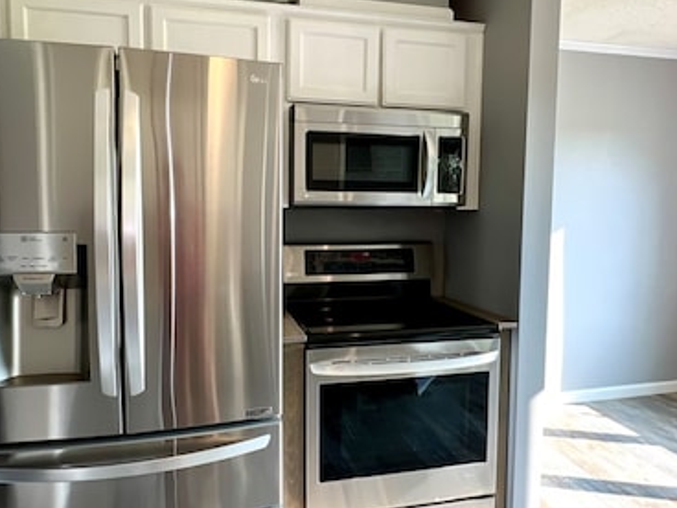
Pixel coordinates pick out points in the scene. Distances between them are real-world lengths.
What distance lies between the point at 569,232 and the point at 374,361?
2.29 meters

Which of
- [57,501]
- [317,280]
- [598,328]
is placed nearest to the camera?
[57,501]

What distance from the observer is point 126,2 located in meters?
1.89

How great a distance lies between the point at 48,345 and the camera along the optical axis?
1.43m

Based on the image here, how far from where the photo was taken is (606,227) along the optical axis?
11.8 ft

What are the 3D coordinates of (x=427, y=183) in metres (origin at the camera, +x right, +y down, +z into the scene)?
(0.38, -0.31, 2.19)

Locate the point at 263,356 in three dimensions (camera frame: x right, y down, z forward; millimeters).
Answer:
(-238, 319, 1572)

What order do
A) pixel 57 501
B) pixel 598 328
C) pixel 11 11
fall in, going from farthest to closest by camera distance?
pixel 598 328 > pixel 11 11 > pixel 57 501

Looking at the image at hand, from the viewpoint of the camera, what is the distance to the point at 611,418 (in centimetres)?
343

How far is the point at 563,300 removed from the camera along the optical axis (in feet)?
11.7

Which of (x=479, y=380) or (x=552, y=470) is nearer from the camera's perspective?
(x=479, y=380)

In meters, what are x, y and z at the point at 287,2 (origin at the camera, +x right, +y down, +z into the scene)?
(-0.23, -1.11, 2.18)

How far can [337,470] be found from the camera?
1881 mm

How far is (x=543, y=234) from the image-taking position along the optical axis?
6.78 feet

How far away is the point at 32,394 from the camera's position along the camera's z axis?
53.4 inches

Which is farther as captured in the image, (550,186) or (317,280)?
(317,280)

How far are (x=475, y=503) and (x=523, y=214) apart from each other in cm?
118

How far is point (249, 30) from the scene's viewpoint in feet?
6.62

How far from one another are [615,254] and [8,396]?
3686 mm

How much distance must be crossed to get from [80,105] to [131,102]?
134 millimetres

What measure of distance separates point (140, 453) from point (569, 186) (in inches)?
124

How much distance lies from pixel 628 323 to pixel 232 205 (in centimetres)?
335

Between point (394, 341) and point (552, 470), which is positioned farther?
point (552, 470)
